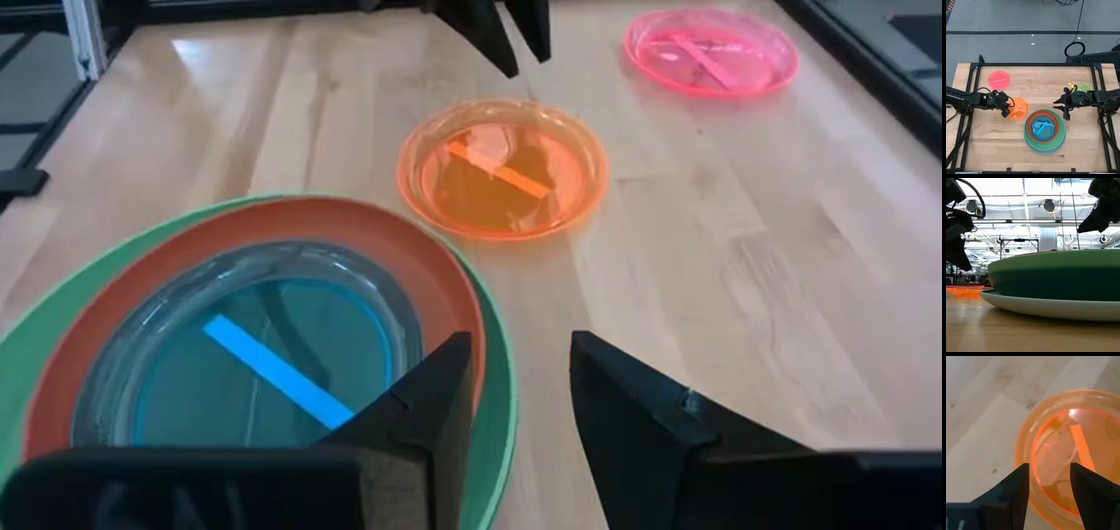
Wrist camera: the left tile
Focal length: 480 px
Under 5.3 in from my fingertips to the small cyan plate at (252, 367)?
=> No.
